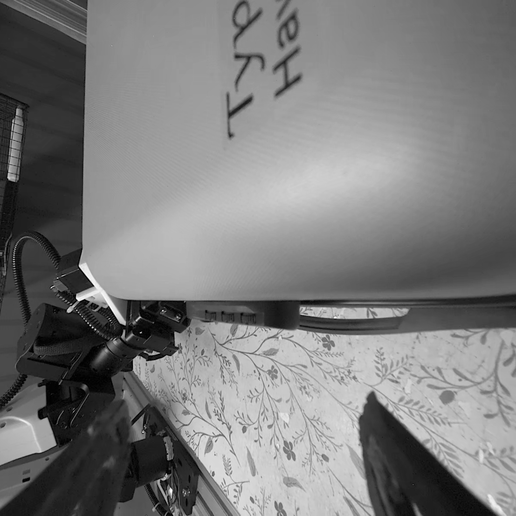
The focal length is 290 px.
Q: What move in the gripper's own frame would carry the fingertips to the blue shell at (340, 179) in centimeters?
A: 1.9 centimeters right / 7.4 centimeters up / 0.7 centimeters back.
